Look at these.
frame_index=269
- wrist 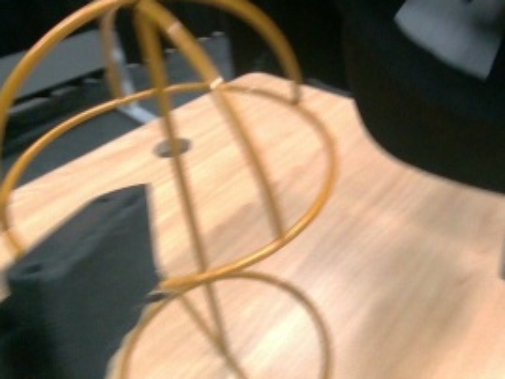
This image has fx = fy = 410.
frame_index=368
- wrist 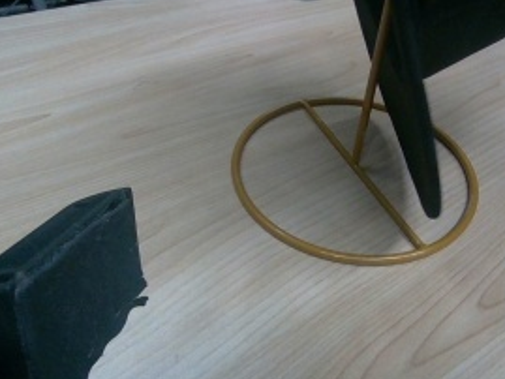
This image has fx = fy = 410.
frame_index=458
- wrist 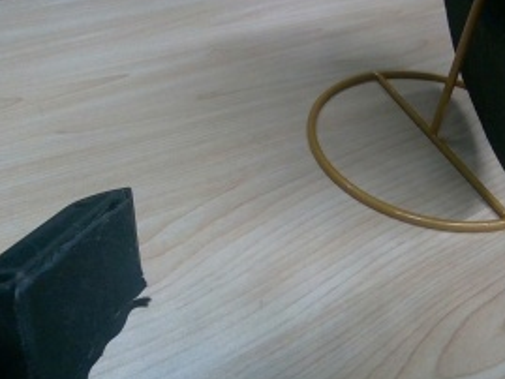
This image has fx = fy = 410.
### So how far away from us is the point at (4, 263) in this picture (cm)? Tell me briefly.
The camera is 6.5 centimeters from the point at (4, 263).

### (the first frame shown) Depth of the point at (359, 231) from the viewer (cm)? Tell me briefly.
Around 39.7 centimeters.

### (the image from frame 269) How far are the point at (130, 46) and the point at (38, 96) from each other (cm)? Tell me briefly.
It's about 53.2 centimeters.

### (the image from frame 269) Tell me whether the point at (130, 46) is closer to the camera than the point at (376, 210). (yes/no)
no

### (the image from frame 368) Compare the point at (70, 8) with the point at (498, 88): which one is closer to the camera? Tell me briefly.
The point at (498, 88).

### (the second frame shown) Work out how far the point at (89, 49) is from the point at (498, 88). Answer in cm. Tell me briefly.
Somewhere around 36.6 centimeters.

